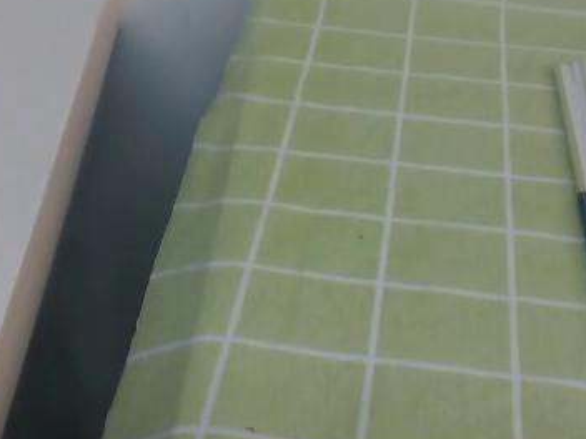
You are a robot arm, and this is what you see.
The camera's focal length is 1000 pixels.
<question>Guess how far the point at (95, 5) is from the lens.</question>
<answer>around 58.3 centimetres</answer>
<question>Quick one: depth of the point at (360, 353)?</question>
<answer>around 35.8 centimetres</answer>
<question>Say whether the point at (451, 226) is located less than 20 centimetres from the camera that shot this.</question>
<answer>no</answer>
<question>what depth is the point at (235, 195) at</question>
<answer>around 43.5 centimetres</answer>
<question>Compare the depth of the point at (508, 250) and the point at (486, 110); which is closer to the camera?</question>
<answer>the point at (508, 250)</answer>
